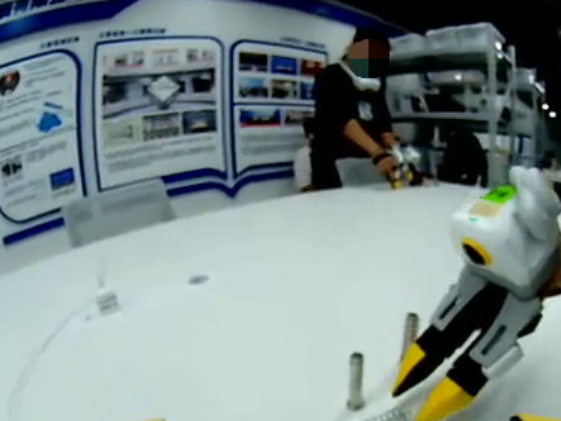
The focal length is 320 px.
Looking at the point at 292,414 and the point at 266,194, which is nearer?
the point at 292,414

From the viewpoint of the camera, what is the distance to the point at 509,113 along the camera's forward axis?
2.20m

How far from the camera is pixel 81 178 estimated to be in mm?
1807

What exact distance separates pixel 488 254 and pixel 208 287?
43.6 cm

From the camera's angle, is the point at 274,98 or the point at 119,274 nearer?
the point at 119,274

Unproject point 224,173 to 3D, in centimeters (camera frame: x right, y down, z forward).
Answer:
(-42.3, -28.6, 239.5)

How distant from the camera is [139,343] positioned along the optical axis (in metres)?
0.36

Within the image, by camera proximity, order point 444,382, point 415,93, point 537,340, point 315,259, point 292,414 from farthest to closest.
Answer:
point 415,93 → point 315,259 → point 537,340 → point 292,414 → point 444,382

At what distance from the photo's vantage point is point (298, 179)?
263.4cm

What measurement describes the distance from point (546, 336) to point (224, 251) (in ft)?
2.03

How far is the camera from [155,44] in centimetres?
191.4

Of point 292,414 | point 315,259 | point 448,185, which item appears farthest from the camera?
point 448,185

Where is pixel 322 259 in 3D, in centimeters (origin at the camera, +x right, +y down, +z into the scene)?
(8.0, 9.3, 60.0)

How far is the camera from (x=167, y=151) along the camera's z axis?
212.0 centimetres

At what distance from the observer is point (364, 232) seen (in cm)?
75.9

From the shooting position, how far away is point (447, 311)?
226 mm

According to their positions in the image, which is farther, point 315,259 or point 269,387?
point 315,259

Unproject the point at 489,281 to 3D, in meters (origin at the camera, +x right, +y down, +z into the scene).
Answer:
(0.164, 0.051, 0.207)

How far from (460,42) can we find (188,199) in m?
2.37

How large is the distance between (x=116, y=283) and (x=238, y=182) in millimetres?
1928

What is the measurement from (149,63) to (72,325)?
2.02 metres

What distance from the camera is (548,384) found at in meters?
0.20

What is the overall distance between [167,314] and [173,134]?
1.92 m
